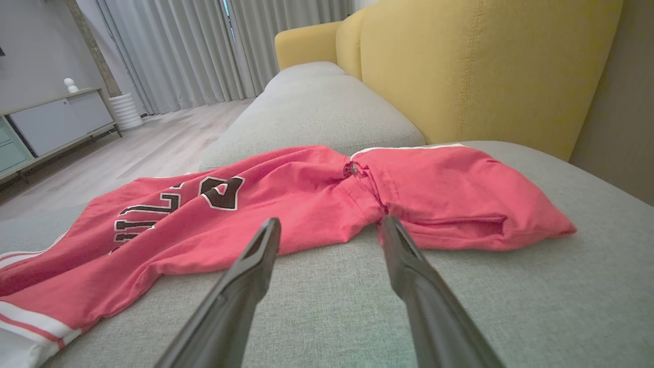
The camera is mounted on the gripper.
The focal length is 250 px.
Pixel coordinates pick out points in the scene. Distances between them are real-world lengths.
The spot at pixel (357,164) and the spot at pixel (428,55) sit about 45 cm from each other.
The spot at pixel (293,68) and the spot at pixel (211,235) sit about 226 cm from each other.
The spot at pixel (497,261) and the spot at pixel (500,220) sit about 3 cm from each other.
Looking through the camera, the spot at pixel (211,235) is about 25 cm away.
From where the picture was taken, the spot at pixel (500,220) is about 20 cm away.
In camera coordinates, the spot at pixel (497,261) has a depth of 20 cm.
